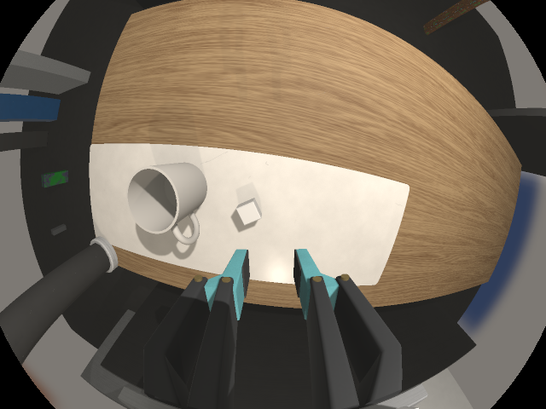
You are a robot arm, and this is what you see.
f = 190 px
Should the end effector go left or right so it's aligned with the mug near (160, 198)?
left

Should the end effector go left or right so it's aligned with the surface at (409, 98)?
right

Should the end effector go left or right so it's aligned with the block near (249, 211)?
left

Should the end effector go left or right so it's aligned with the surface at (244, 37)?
left

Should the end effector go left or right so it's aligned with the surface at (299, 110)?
right

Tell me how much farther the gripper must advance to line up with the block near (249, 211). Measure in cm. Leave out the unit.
13.6

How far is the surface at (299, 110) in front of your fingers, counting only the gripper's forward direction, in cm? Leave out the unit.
15.7

